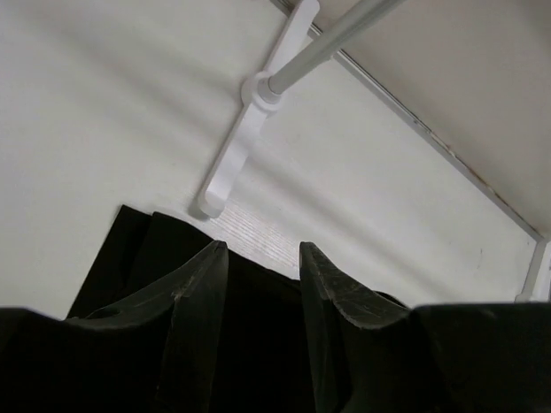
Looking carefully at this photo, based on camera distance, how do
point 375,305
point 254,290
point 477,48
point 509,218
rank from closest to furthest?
1. point 375,305
2. point 254,290
3. point 477,48
4. point 509,218

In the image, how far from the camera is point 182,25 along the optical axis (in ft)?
1.440

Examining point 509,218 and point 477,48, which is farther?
point 509,218

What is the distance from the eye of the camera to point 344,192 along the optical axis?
53.5 cm

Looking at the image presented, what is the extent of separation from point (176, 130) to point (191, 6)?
6.70 inches

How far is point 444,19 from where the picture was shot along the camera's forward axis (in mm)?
470

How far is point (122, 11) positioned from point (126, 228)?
0.842 ft

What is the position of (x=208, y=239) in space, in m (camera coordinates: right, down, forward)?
(-0.080, 0.039, 0.416)

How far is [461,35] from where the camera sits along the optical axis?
0.480 meters

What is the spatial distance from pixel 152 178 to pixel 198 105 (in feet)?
0.363

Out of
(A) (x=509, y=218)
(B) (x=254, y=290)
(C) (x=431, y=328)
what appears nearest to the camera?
(C) (x=431, y=328)

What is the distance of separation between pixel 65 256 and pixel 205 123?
21.9cm

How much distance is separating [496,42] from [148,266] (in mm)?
534

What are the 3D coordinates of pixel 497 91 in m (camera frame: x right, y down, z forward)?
(0.345, -0.179, 0.535)

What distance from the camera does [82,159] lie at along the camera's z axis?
368mm

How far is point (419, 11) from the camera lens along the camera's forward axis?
47.4 centimetres

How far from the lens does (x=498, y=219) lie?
72.9cm

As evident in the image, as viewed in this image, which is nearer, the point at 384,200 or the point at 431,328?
the point at 431,328

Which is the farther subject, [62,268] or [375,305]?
[62,268]

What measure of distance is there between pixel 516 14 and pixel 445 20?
3.18 inches

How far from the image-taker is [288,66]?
0.404 m

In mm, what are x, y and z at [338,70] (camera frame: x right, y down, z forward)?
(103, -221, 562)

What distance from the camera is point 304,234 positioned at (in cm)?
49.1
